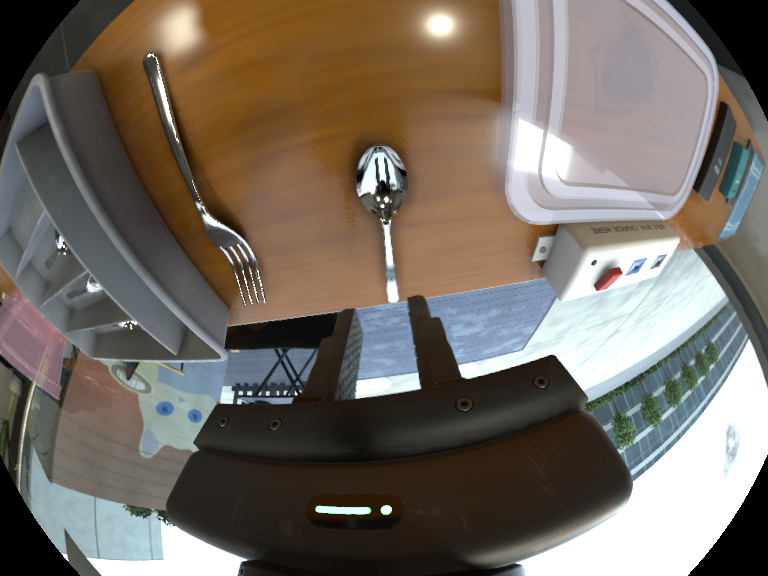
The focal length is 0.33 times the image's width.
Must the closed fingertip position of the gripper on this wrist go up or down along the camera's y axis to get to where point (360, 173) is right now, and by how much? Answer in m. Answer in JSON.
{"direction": "up", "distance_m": 0.080}

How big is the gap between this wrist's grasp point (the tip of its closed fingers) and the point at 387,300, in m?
0.073

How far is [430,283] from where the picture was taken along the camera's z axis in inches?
8.36

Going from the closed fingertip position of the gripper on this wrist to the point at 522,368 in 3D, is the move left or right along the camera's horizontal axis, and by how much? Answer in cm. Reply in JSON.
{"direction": "right", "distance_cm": 3.7}

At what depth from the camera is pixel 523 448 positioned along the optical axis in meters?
0.037

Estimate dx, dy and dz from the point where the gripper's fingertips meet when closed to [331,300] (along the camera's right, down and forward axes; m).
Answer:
(-0.046, -0.006, 0.065)

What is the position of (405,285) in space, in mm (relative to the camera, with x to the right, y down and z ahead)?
(18, -2, 211)

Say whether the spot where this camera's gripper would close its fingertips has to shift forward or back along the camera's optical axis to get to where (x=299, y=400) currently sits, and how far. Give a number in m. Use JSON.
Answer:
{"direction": "back", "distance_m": 0.073}

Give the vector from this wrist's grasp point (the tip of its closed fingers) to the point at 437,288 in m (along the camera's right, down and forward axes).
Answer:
(0.047, -0.017, 0.067)

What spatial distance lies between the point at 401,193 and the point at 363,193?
22mm

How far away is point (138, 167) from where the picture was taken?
0.317 ft

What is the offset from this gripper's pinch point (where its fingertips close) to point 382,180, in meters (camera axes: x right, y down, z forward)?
(-0.001, -0.080, -0.015)

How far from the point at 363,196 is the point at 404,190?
0.078 ft

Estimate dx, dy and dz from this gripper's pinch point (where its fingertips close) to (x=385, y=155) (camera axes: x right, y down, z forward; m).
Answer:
(0.001, -0.089, -0.029)

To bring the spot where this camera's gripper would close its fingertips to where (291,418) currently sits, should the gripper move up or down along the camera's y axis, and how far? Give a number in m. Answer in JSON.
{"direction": "down", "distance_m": 0.019}

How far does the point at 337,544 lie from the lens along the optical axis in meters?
0.027

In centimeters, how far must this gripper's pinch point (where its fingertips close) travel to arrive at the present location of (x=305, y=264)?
7.5

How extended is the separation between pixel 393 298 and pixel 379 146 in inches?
5.18

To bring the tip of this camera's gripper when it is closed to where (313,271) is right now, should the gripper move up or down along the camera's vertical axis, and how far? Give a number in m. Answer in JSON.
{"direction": "up", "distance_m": 0.030}

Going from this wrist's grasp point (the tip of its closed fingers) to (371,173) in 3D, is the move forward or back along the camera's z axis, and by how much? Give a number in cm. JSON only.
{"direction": "back", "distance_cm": 1.9}
